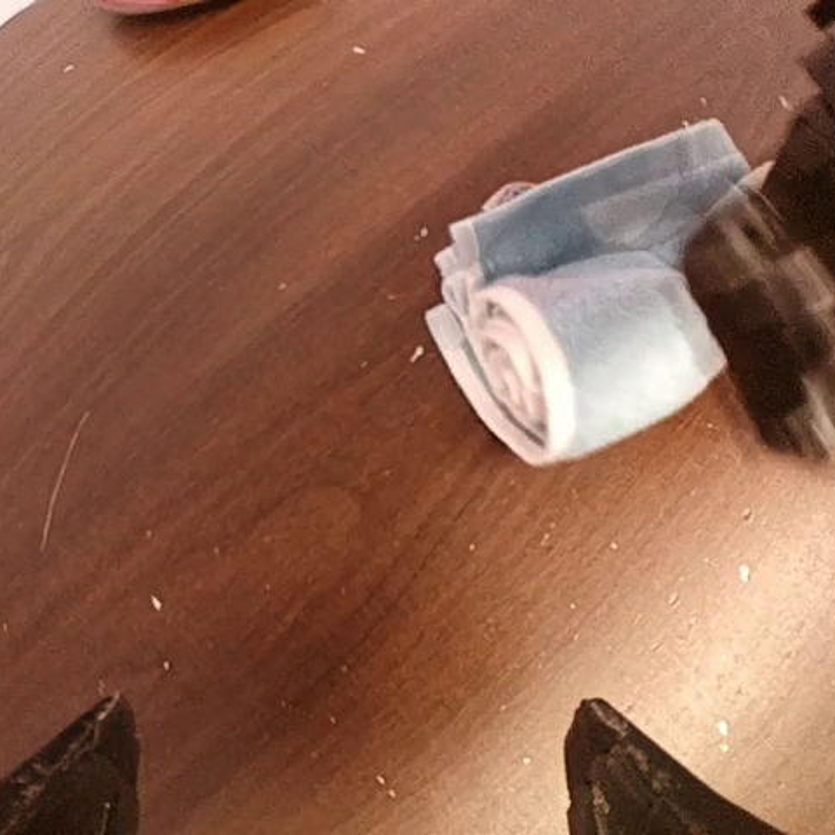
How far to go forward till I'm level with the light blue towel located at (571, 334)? The light blue towel located at (571, 334) is 6.5 centimeters ahead.
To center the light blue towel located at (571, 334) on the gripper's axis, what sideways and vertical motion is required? To line the gripper up with the light blue towel located at (571, 334) in its own frame, it should move 5.1 centimeters right and 5.5 centimeters up.
